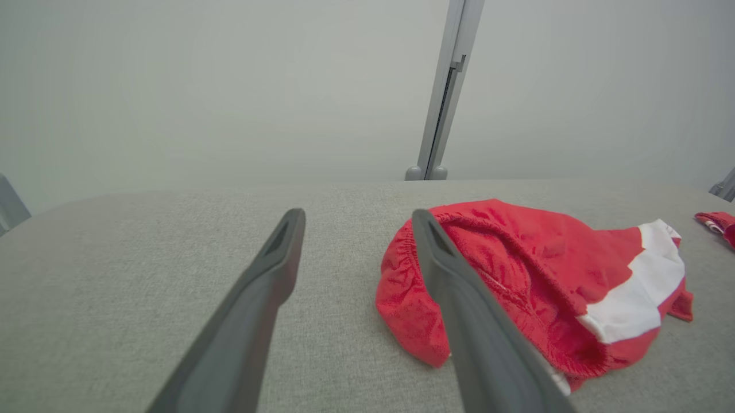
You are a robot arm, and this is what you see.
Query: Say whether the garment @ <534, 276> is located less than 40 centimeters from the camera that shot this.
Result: Yes.
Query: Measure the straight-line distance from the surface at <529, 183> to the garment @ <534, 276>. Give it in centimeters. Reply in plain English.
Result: roughly 28.4 centimeters
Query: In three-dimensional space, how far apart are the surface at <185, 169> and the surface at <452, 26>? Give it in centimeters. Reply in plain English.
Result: They're about 64.8 centimeters apart.
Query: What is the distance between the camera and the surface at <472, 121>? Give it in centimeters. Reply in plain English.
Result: The depth is 66.6 centimeters.
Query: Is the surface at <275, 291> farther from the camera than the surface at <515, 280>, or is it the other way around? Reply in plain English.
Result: The more distant is the surface at <515, 280>.
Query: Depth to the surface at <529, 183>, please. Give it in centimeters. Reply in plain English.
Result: Roughly 42.0 centimeters.
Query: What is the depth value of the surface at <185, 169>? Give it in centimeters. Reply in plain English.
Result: It's roughly 62.6 centimeters from the lens.
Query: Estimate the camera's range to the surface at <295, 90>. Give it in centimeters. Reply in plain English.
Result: About 56.7 centimeters.
